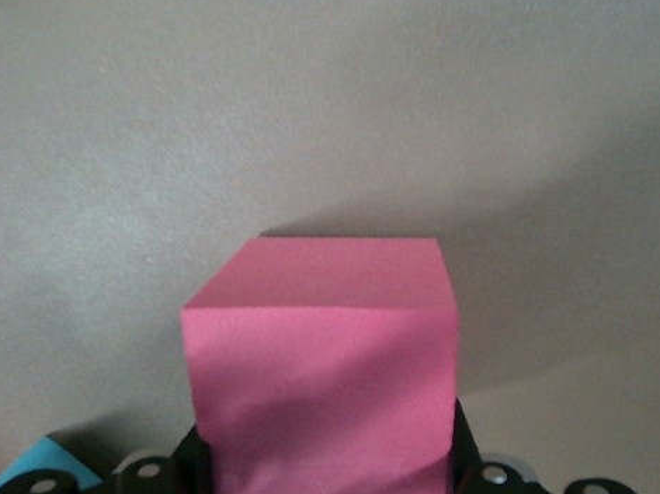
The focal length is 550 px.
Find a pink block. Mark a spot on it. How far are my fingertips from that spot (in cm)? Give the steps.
Where the fingertips would meet: at (336, 439), depth ≈ 16.4 cm
Pink block: at (320, 340), depth ≈ 11.7 cm
Forward = object depth - fingertip depth = 11.7 - 16.4 = -4.7 cm
Right of the fingertips ≈ 0.0 cm
Down from the fingertips ≈ -3.9 cm
Straight-line distance = sqrt(forward^2 + right^2 + down^2) = sqrt((-4.7)^2 + 0.0^2 + (-3.9)^2) = 6.1 cm
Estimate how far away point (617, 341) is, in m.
0.179
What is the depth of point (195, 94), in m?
0.167
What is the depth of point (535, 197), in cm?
16.9
